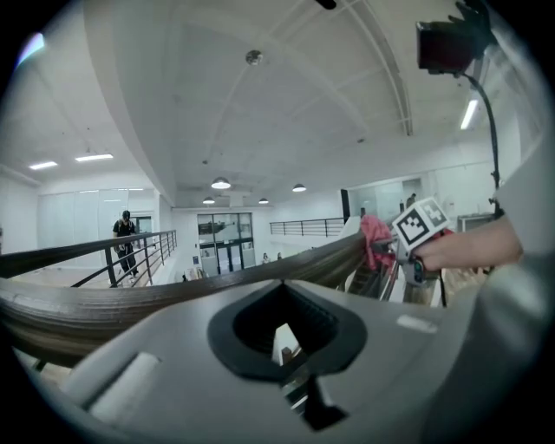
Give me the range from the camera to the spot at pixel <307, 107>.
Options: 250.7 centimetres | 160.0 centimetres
250.7 centimetres
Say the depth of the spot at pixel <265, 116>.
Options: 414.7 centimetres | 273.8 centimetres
273.8 centimetres
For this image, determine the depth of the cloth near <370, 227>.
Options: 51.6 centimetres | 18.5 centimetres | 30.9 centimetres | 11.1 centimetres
30.9 centimetres
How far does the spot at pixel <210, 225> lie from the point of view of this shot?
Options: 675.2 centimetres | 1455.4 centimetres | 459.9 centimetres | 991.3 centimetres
675.2 centimetres
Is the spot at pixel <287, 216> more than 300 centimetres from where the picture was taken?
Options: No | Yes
Yes
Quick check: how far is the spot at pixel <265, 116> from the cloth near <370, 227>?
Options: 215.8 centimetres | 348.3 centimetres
348.3 centimetres
